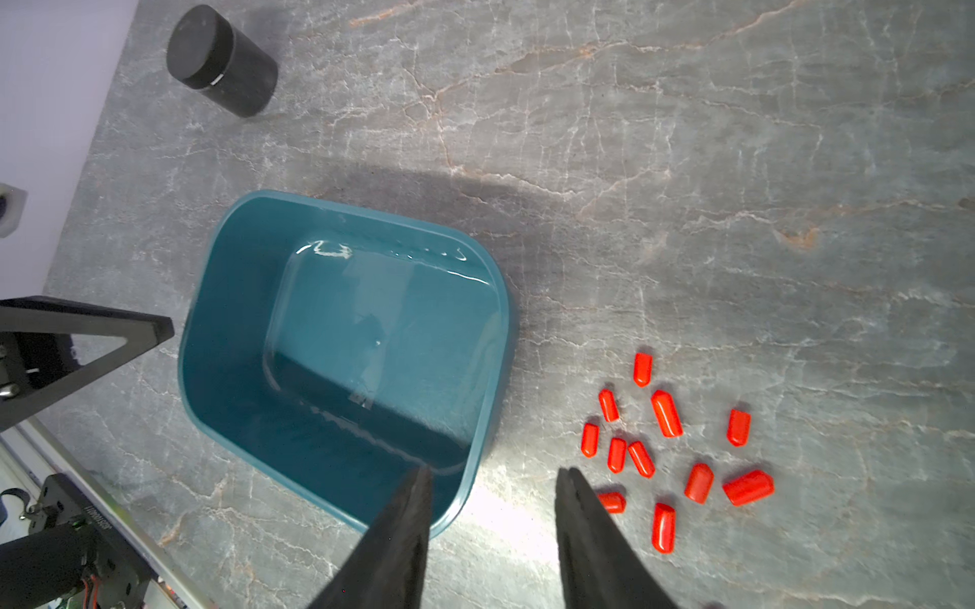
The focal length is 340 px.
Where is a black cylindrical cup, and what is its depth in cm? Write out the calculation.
Position in the image: (215, 60)
Edges: (199, 90), (245, 35)
Apparent size = √((245 − 199)² + (90 − 35)²) = 72 px
Real size ≈ 6.5 cm
Depth = focal length × real size / apparent size = 340 × 6.5 / 72 = 30.7 cm
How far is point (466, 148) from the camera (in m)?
0.269
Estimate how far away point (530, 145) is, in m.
0.253
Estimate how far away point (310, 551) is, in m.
0.273
